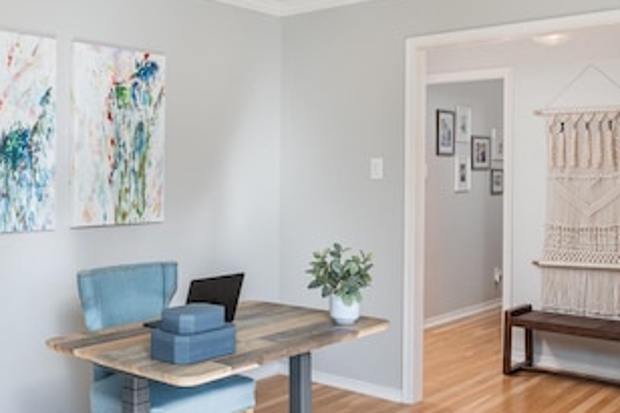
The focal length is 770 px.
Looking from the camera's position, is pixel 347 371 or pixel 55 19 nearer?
pixel 55 19

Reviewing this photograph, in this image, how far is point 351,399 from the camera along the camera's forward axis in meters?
4.58

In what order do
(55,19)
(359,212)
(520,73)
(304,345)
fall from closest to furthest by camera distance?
1. (304,345)
2. (55,19)
3. (359,212)
4. (520,73)

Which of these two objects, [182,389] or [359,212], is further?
[359,212]

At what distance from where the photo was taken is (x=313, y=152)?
16.0 ft

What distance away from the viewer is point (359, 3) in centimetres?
463

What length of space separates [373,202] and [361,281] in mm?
1496

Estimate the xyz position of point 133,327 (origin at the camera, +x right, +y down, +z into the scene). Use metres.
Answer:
(-0.71, 0.49, 3.03)

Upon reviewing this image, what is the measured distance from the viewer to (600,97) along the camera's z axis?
5.27 m

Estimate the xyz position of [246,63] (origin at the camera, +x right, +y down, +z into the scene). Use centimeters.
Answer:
(-40, -88, 472)

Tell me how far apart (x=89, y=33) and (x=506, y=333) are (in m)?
3.31

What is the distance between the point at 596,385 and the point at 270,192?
237 centimetres

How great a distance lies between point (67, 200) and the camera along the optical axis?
3.66 m

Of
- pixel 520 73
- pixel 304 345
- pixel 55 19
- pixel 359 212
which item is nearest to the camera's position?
pixel 304 345

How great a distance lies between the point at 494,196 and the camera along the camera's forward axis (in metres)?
7.74

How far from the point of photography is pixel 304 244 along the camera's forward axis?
4924mm

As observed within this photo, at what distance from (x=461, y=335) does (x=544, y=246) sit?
127cm

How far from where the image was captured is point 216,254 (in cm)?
456

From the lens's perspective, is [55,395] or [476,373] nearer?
[55,395]

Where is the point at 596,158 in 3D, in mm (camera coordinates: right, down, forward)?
(1874, -320, 5281)

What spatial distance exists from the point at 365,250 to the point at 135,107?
163 cm

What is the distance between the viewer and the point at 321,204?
4.86 m

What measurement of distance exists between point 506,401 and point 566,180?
164 cm
